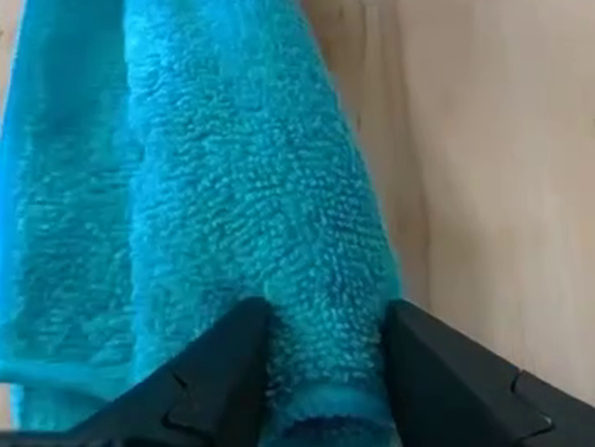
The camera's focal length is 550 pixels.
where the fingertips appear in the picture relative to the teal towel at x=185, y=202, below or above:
below
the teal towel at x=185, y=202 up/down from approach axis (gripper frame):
up: 2.4 cm
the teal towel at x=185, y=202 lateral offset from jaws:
left: 3.0 cm
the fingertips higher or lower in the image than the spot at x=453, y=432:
higher
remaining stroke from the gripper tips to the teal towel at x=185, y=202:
0.8 cm
